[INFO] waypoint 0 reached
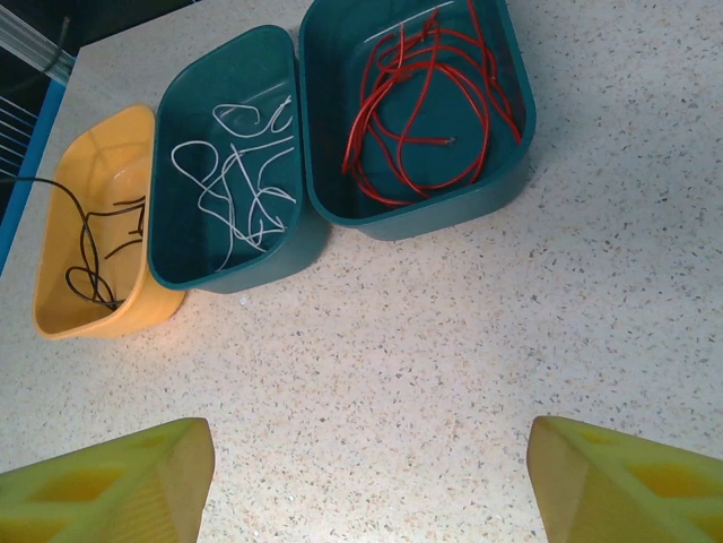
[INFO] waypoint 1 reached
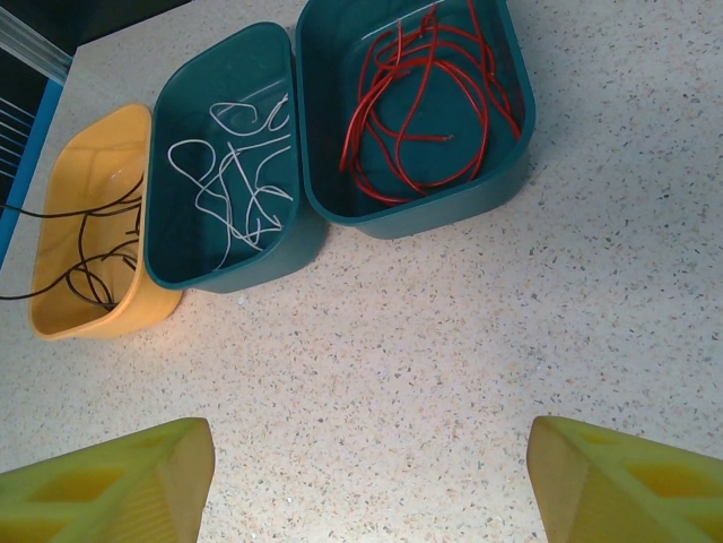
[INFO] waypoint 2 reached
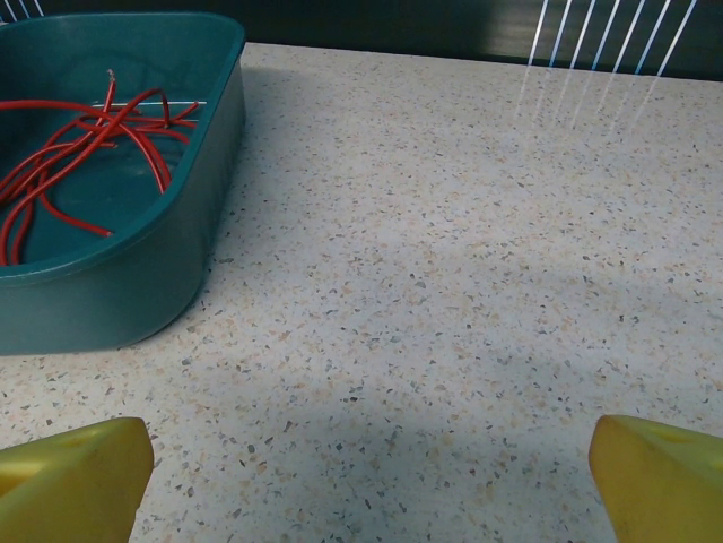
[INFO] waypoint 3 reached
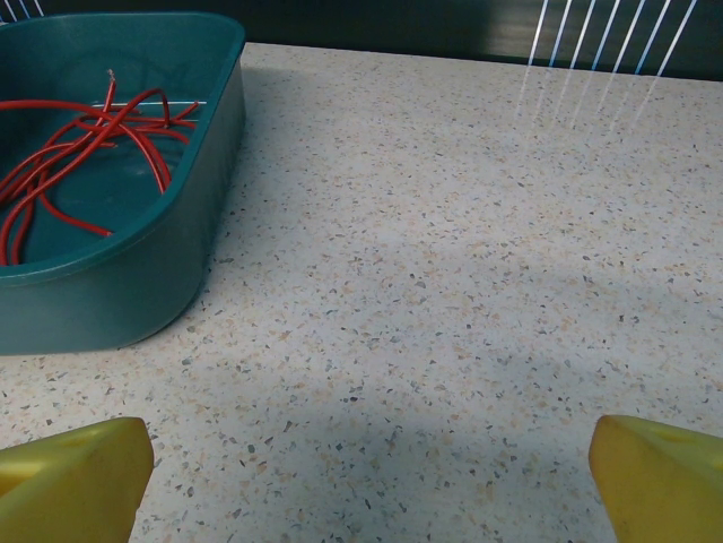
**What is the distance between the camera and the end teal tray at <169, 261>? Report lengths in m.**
Along the camera's viewing axis, the end teal tray at <169, 261> is 0.175 meters out.

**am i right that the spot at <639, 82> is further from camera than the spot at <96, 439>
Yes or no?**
Yes

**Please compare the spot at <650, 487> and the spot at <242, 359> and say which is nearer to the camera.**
Looking at the spot at <650, 487> and the spot at <242, 359>, what sits nearer the lens is the spot at <650, 487>.

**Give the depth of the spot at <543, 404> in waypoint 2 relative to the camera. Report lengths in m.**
The camera is separated from the spot at <543, 404> in waypoint 2 by 0.177 meters.

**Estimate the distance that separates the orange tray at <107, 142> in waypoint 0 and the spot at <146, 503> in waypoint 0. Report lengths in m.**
Measured in 3D, the distance from the orange tray at <107, 142> in waypoint 0 to the spot at <146, 503> in waypoint 0 is 0.550 meters.

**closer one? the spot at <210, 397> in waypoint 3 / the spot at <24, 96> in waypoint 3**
Between the spot at <210, 397> in waypoint 3 and the spot at <24, 96> in waypoint 3, the one more in the foreground is the spot at <210, 397> in waypoint 3.

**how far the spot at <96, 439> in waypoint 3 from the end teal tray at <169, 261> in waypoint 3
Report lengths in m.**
The distance from the spot at <96, 439> in waypoint 3 to the end teal tray at <169, 261> in waypoint 3 is 0.106 meters.

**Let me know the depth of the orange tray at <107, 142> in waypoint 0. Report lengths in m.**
Looking through the camera, the orange tray at <107, 142> in waypoint 0 is about 0.511 meters away.

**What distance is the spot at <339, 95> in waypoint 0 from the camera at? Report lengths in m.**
The distance between the lens and the spot at <339, 95> in waypoint 0 is 0.411 meters.

